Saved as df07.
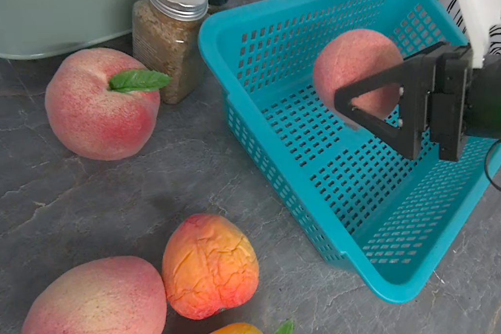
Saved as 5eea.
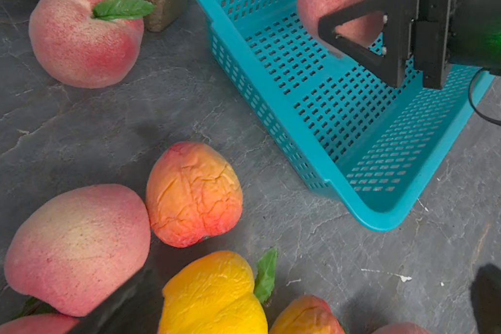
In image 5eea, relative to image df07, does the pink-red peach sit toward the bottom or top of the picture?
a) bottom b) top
b
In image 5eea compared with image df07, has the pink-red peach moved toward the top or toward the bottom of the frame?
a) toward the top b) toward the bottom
a
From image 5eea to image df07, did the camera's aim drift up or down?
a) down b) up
b
